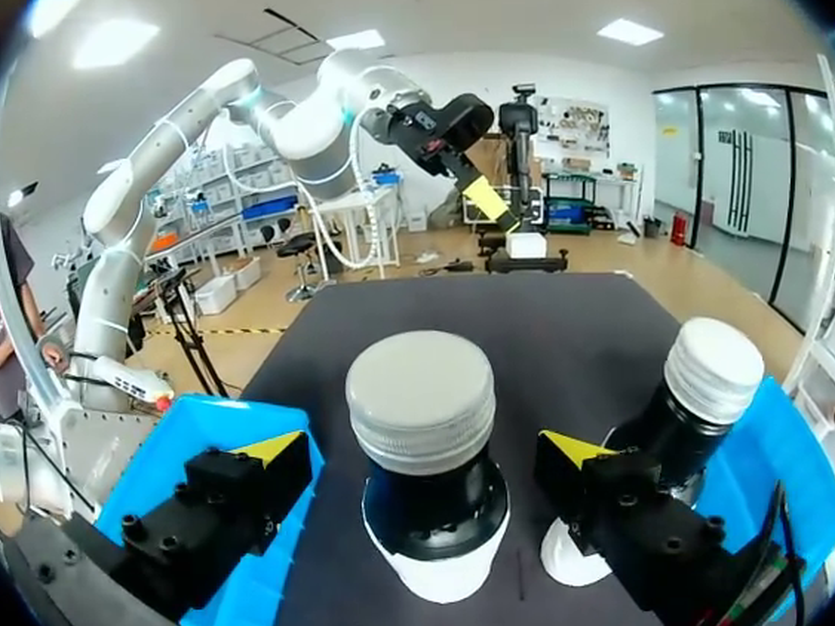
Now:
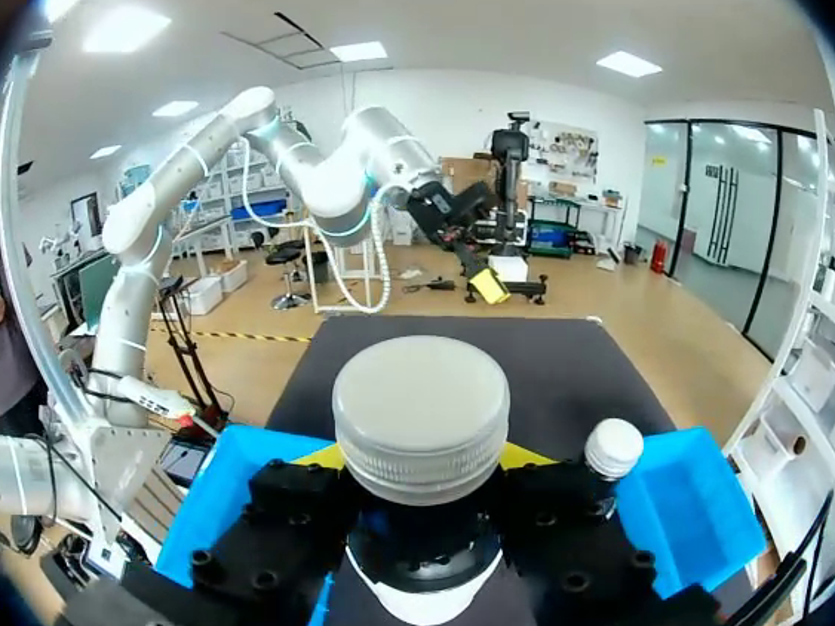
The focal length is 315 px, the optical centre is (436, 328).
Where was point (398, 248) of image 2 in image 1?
[413, 234]
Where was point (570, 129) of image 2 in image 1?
[578, 104]
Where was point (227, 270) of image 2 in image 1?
[240, 268]
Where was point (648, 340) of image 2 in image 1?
[676, 312]
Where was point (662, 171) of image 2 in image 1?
[674, 141]
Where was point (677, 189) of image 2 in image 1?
[691, 157]
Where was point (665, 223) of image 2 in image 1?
[682, 194]
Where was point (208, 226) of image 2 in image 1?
[218, 225]
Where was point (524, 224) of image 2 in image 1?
[540, 202]
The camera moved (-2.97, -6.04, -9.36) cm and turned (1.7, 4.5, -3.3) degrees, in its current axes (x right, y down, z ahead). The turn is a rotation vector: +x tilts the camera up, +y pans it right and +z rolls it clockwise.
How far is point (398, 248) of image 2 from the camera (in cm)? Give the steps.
Same point in image 1: (413, 234)
Lens distortion: small
Without the rotation = (413, 234) rotated by (-1.7, -4.5, 3.3) degrees = (393, 241)
Shift in y = 241 − 248 = -7 px, too small to triangulate
Depth ≈ 395.9 cm
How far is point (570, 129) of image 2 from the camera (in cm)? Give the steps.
Same point in image 1: (578, 104)
Lens distortion: too large to triangulate
Depth ≈ 361.5 cm
